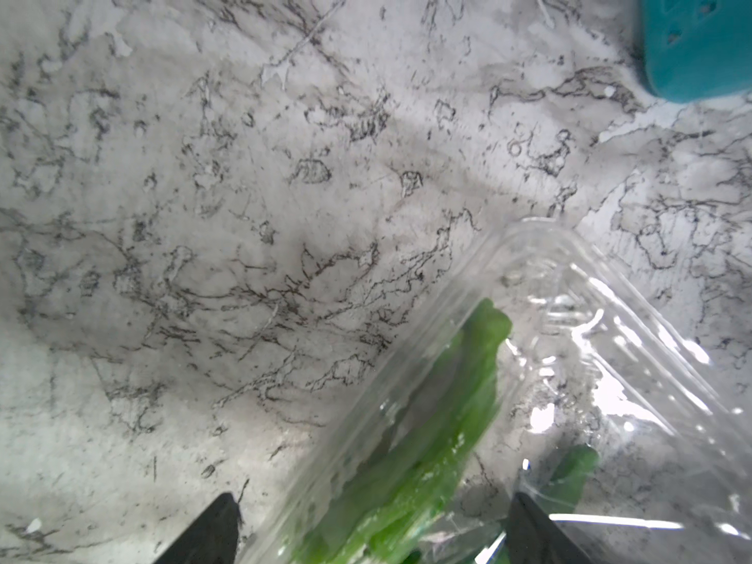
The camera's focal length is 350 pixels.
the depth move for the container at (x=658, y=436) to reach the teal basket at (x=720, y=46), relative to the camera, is closer
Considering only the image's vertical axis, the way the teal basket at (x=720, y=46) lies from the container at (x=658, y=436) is up.
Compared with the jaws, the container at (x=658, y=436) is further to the right in the image.
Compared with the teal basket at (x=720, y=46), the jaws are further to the left in the image.
